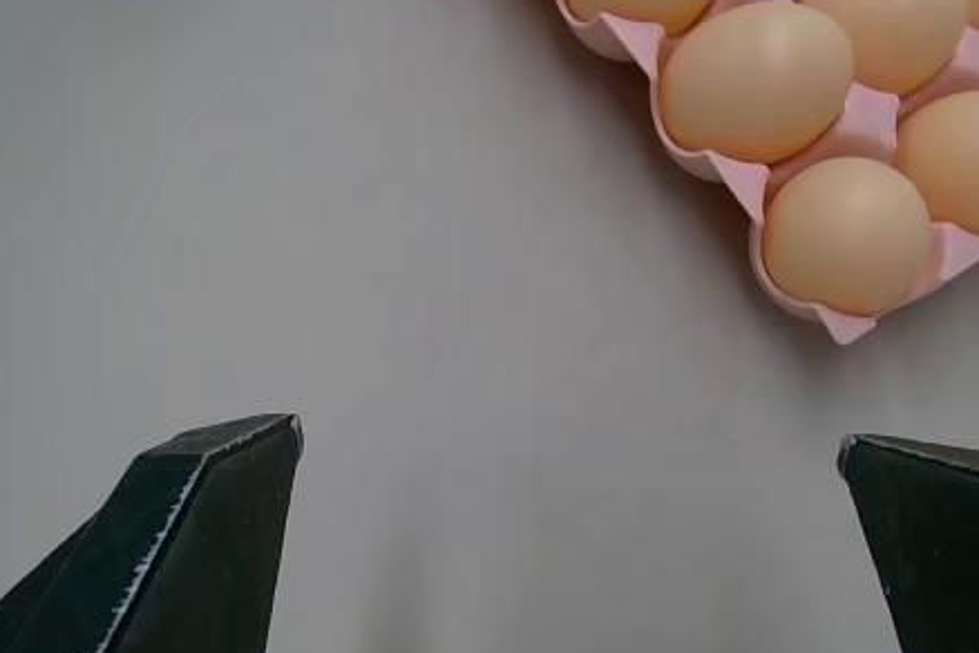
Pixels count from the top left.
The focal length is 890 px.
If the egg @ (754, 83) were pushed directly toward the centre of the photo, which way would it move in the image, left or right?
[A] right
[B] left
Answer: [B]
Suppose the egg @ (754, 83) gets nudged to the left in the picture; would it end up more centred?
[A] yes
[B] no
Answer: [A]
